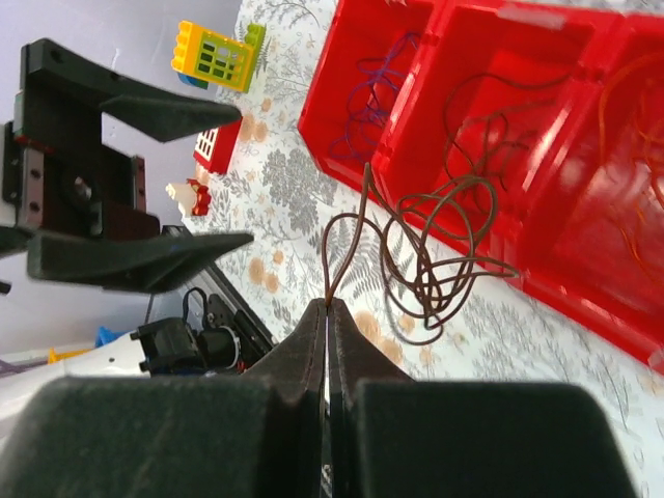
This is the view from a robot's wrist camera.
> Checking: how far is point (417, 68) from my camera right now?
12.5 inches
> Could you check if point (151, 197) is closer to the camera than 20 inches?
nope
> Guess how far point (44, 433) is from the lens.
1.2 inches
> does the camera sit more than 70 inches from point (212, 285)
nope
> Looking at this photo, what's the depth of point (547, 236)?
11.6 inches
> Tell me how far into the scene point (357, 302) sits, measured from the camera.
18.3 inches
> What's the distance between point (417, 68) and point (547, 236)?
6.3 inches
> Depth estimate for point (578, 35), please.
9.6 inches
